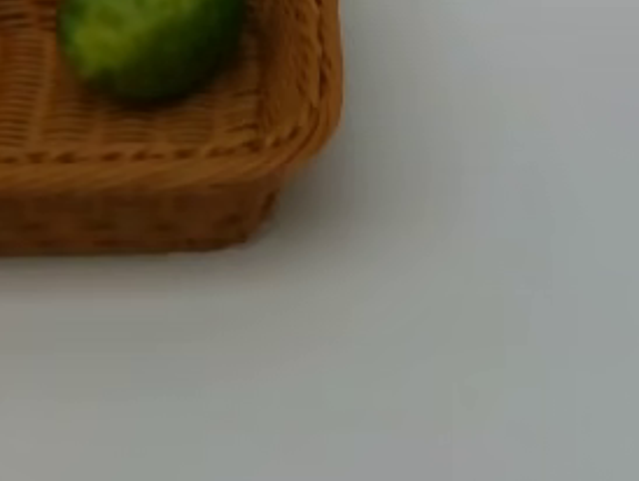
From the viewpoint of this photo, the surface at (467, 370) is 20in away.
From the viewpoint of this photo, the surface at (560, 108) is 25in away.
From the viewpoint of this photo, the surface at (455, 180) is 23in away.
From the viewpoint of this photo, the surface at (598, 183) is 23in away.
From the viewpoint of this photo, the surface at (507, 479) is 18in away.
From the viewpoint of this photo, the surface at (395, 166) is 23in away.
